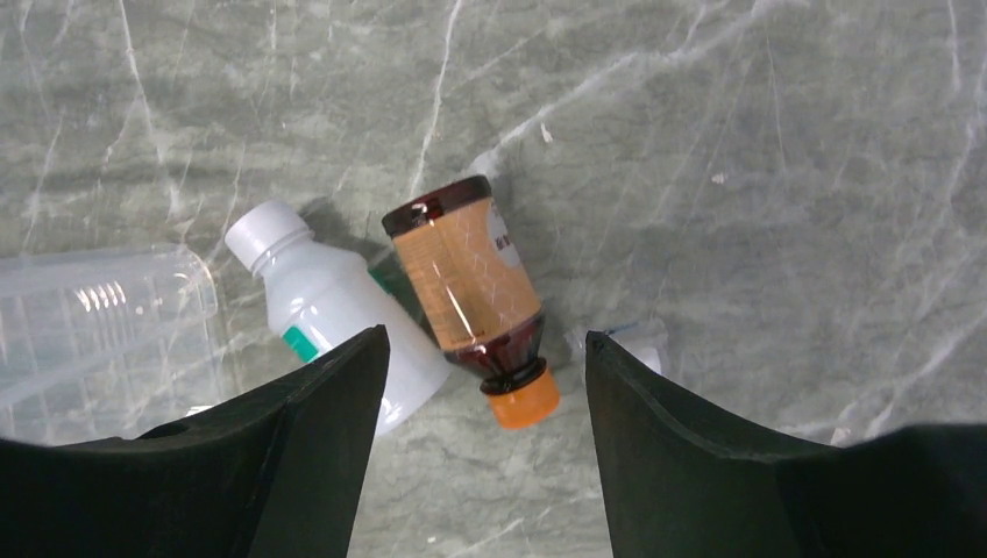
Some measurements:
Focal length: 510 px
1. Is the brown bottle at (447, 231) inside 2 cm of the manipulator's finger tips? (Y/N)
N
2. Is the white bottle at (327, 299) inside 3.3 cm of the manipulator's finger tips? (Y/N)
N
3. Is the orange cap inside 3 cm of the manipulator's finger tips? (Y/N)
N
